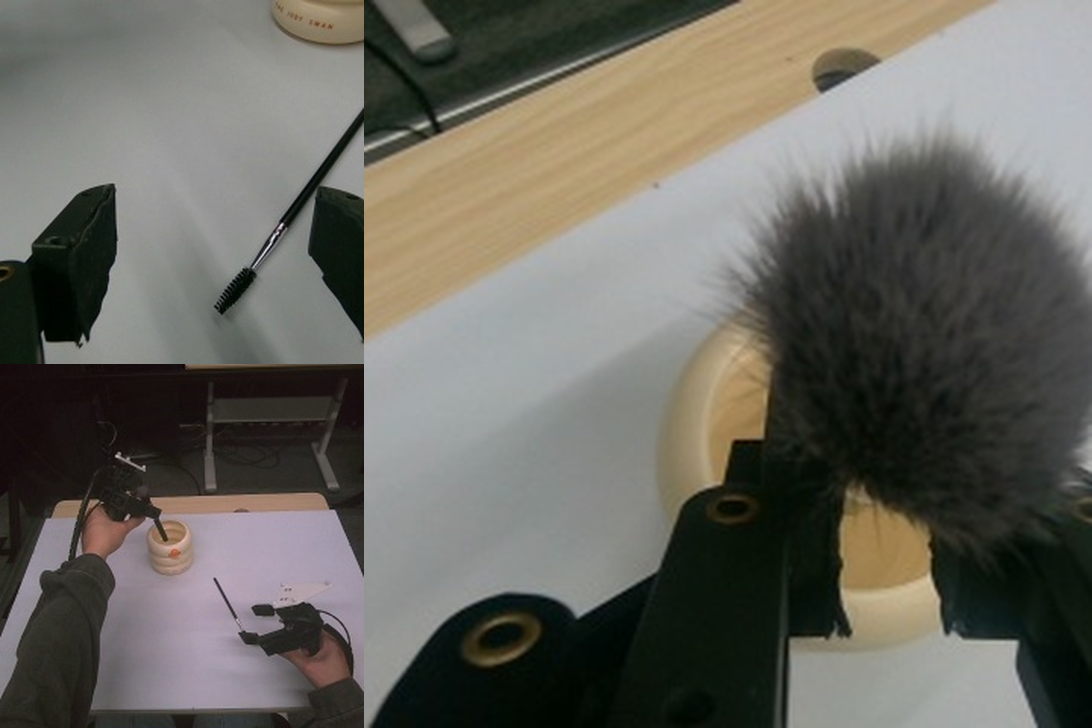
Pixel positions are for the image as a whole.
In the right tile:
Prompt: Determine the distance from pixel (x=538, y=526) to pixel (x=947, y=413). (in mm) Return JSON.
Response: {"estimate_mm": 219}

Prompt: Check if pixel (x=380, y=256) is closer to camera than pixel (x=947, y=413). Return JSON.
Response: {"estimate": false}

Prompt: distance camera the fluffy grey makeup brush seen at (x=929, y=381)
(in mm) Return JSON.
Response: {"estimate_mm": 66}

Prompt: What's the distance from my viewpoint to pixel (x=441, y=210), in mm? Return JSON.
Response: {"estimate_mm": 340}

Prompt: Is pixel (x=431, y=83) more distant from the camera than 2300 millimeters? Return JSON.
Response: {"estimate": false}

